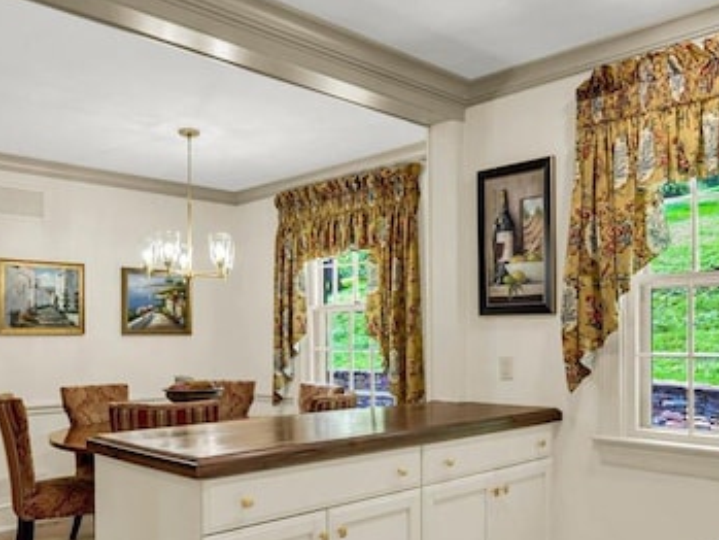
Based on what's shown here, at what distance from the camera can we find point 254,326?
599 cm

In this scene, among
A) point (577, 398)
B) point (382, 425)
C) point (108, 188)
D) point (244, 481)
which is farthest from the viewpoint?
point (108, 188)

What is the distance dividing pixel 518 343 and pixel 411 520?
1.25m

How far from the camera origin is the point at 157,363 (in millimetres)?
5622

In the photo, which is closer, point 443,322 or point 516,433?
point 516,433

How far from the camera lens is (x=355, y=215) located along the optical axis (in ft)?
16.7

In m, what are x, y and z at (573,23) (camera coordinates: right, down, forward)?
(0.89, -1.03, 3.07)

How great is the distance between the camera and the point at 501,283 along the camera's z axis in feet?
11.7

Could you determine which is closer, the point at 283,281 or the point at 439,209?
the point at 439,209

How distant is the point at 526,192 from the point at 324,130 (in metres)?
1.50

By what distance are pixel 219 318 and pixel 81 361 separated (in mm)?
1317

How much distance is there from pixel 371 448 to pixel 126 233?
12.2 ft

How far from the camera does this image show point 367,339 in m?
5.20

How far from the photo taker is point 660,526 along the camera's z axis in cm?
300

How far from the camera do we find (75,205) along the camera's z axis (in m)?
5.20

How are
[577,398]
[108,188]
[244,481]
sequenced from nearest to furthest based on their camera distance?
1. [244,481]
2. [577,398]
3. [108,188]

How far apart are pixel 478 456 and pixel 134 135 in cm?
295

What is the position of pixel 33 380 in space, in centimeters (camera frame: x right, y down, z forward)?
(-234, 79, 487)

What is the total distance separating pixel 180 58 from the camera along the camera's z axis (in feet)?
10.8

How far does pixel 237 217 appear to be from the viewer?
622cm

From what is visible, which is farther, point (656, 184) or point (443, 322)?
point (443, 322)

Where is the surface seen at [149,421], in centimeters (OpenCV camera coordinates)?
(-103, 74, 336)

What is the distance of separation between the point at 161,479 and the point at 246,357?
4.00 m
